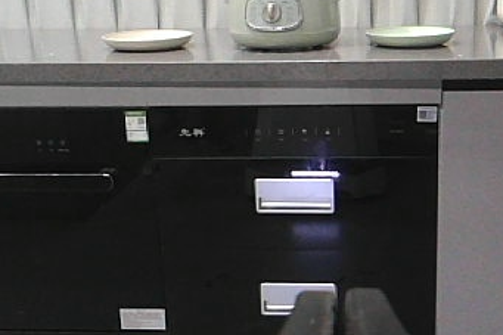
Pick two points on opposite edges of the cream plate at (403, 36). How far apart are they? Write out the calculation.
Physical size ≈ 17.9 cm
Edge pixels: (368, 36), (452, 36)
Size in the image = 452 − 368 = 84 px
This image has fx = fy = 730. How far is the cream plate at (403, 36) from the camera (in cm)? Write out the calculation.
Distance = focal length × physical size ÷ size in the image = 730 × 17.9 ÷ 84 = 155.6 cm
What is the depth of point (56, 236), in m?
1.584
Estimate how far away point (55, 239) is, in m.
1.587
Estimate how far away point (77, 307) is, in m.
1.637
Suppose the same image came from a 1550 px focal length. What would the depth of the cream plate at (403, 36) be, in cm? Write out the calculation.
Distance = focal length × physical size ÷ size in the image = 1550 × 17.9 ÷ 84 = 330.3 cm
